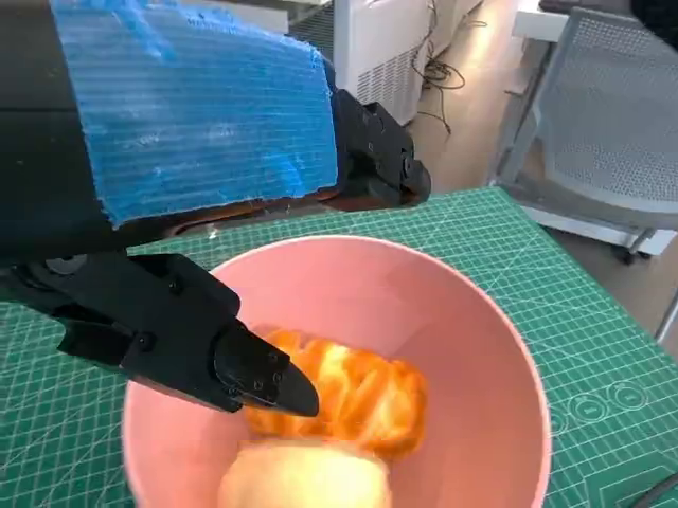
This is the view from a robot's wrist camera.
Q: The spot at (594, 108) — depth?
A: 91.3 cm
Q: At which pixel can you see a pink bowl, and how far away, in centimeters? (Use "null" if it's out of view.)
A: (466, 350), 25.1 cm
Q: If I'm looking through this camera, how far away is the spot at (422, 292)?
A: 27.6 cm
